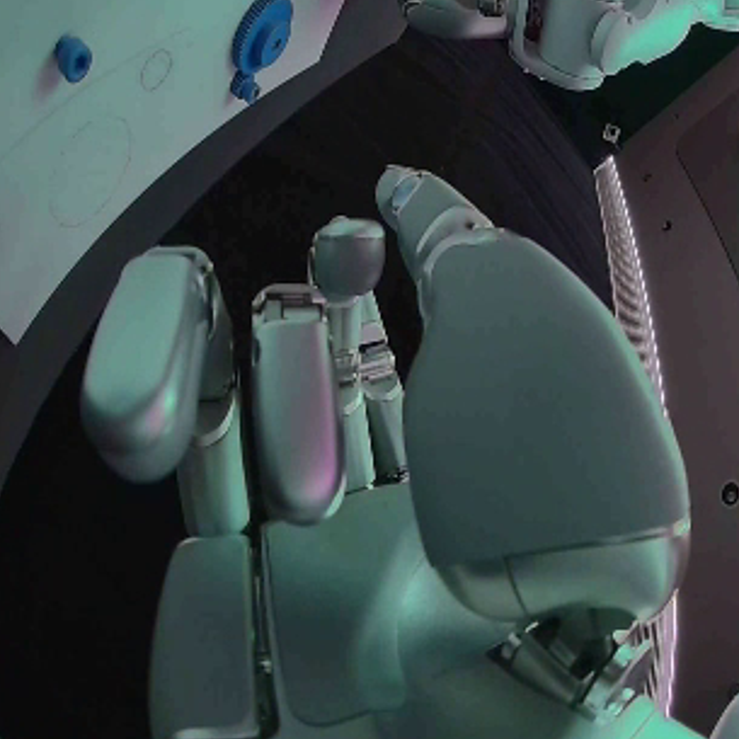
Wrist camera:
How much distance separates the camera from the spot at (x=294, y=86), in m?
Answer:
0.32
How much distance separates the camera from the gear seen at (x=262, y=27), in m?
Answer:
0.18
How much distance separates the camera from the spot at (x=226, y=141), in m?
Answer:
0.29
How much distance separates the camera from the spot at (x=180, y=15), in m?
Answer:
0.13
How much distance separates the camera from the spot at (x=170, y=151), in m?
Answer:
0.21
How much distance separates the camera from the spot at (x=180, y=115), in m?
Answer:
0.20
